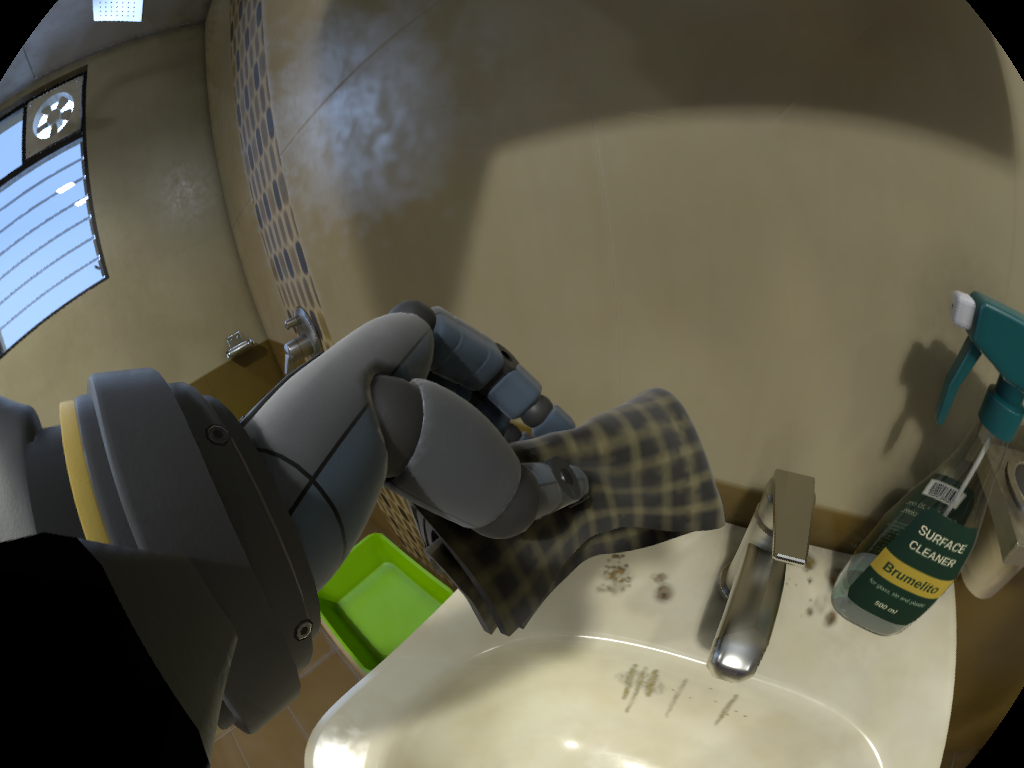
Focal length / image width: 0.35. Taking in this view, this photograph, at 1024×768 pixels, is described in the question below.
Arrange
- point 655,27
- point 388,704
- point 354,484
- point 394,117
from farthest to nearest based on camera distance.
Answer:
1. point 394,117
2. point 388,704
3. point 655,27
4. point 354,484

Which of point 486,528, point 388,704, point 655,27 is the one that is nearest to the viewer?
point 486,528

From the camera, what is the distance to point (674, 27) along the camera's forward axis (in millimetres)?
124

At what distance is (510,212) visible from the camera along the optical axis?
0.276 metres

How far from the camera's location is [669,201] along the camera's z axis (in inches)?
7.71

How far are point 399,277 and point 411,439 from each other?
395mm

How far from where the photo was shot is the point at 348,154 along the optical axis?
14.29 inches

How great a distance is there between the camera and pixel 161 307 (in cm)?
79.5

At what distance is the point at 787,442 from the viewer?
0.704 feet

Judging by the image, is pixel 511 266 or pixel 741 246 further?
pixel 511 266

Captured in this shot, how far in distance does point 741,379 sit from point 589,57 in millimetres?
251

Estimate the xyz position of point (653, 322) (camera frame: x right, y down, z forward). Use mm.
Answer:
(105, -45, 248)

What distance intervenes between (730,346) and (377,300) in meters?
0.442

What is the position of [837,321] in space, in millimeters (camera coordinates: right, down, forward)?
(204, -39, 157)

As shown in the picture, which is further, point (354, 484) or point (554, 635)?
point (554, 635)

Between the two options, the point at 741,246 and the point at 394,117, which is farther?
the point at 394,117

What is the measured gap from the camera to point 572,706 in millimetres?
233

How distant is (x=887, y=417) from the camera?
15.0 cm

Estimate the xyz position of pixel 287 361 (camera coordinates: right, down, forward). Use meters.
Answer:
(-0.523, -0.052, 0.722)

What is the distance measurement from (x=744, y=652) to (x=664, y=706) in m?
0.154

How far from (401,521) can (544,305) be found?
995 millimetres

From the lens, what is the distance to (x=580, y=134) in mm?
205

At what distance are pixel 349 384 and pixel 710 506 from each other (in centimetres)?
14.3
